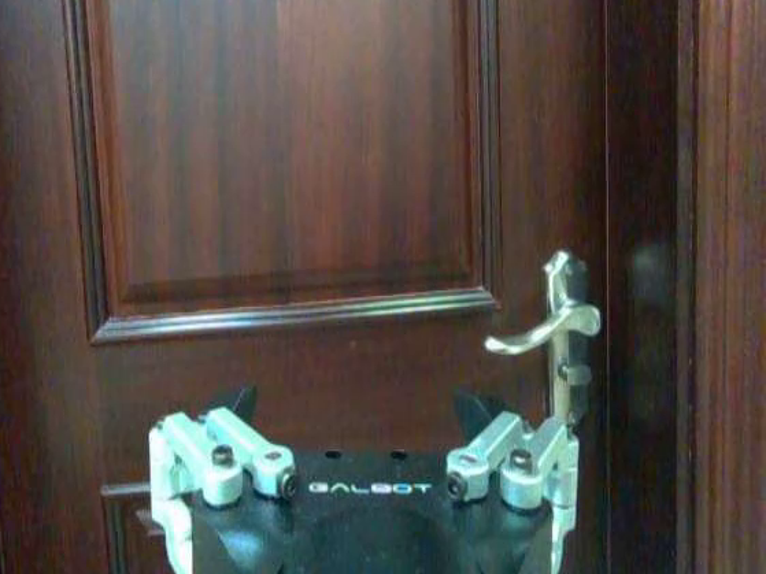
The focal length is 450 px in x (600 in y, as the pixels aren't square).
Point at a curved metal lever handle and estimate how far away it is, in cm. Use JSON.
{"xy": [581, 318], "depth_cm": 43.0}
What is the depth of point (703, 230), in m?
0.37
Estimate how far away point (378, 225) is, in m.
0.47
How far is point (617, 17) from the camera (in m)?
0.44
